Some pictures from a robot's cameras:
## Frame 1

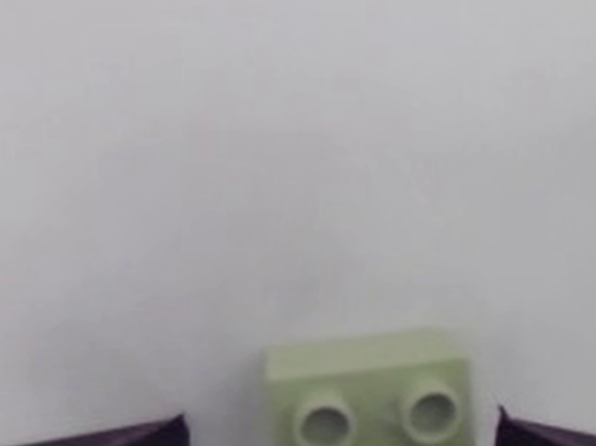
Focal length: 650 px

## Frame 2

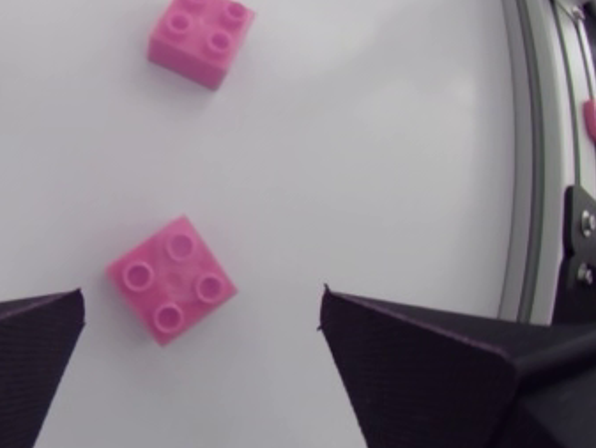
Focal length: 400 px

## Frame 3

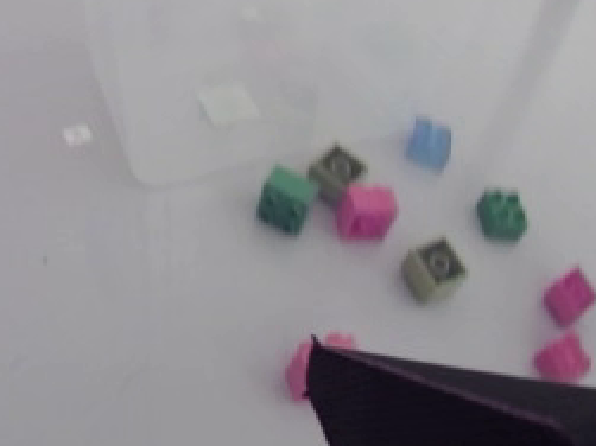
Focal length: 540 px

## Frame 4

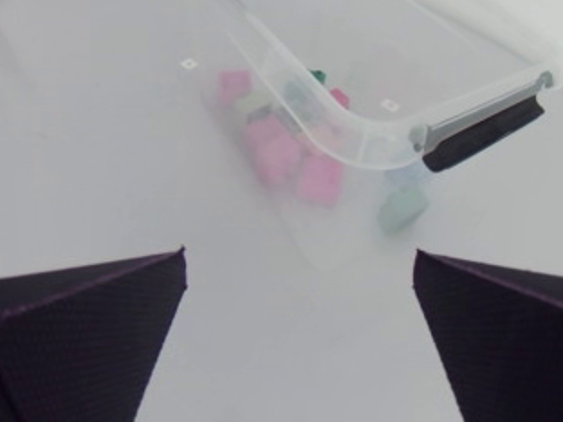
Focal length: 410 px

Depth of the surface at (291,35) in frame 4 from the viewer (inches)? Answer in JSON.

{"value_in": 16.6}

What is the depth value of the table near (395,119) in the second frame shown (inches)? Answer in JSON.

{"value_in": 7.4}

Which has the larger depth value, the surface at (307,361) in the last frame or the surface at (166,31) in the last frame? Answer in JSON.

{"value": "surface at (166,31) in the last frame"}

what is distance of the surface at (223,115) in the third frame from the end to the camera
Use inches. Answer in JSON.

{"value_in": 6.0}

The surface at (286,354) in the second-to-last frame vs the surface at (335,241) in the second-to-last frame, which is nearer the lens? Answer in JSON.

{"value": "surface at (286,354) in the second-to-last frame"}

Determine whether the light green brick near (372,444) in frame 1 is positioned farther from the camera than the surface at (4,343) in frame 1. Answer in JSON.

{"value": false}

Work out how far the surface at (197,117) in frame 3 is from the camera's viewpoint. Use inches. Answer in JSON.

{"value_in": 12.3}

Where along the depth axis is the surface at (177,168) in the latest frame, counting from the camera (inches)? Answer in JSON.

{"value_in": 14.1}

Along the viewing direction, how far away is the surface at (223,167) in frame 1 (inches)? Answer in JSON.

{"value_in": 4.4}

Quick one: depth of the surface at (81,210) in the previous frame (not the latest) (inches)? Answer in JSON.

{"value_in": 12.7}

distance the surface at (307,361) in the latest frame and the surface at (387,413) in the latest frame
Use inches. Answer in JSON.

{"value_in": 2.6}

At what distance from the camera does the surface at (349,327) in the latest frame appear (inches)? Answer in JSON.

{"value_in": 11.3}

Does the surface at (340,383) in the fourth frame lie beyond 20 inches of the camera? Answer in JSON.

{"value": false}

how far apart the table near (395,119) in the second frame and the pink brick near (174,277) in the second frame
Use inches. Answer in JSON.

{"value_in": 5.1}

